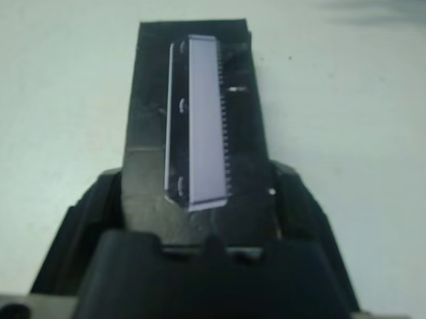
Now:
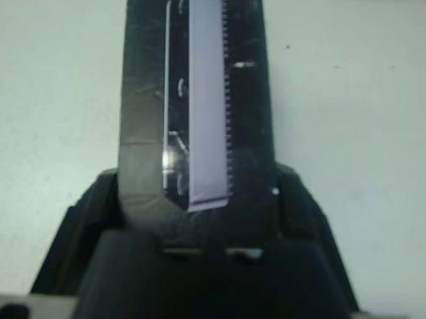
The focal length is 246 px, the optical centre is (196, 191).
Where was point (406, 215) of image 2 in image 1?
[383, 187]
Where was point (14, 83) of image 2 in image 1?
[90, 65]
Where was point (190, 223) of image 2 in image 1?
moved
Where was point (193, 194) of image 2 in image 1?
moved
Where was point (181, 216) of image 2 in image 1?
moved
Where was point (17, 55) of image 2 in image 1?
[94, 47]
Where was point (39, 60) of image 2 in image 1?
[109, 52]
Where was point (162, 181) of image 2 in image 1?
moved
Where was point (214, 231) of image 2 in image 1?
moved
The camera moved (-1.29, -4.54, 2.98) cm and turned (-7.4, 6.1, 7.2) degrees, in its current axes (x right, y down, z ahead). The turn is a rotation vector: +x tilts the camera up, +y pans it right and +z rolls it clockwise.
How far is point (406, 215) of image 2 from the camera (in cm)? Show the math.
Same point in image 1: (383, 187)
Lens distortion: small
With the camera's turn undone = (383, 187) rotated by (7.4, -6.1, -7.2) degrees = (343, 136)
Parallax in y = 136 - 215 = -79 px
Pixels from centre = 136 - 191 = -55 px
Depth = (focal length * move down - pixels from centre * move ahead) / parallax = (246 * (-4.54) - (-55) * 2.98) / (-79) = (-1116.84 - (-163.9)) / (-79) = -952.94 / (-79) = 12.1 cm
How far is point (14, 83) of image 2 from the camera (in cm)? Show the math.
Same point in image 1: (90, 65)
Lens distortion: small
With the camera's turn undone = (90, 65) rotated by (7.4, -6.1, -7.2) degrees = (28, 31)
Parallax in y = 31 - 83 = -52 px
Pixels from centre = 31 - 191 = -160 px
Depth = (focal length * move down - pixels from centre * move ahead) / parallax = (246 * (-4.54) - (-160) * 2.98) / (-52) = (-1116.84 - (-476.8)) / (-52) = -640.04 / (-52) = 12.3 cm
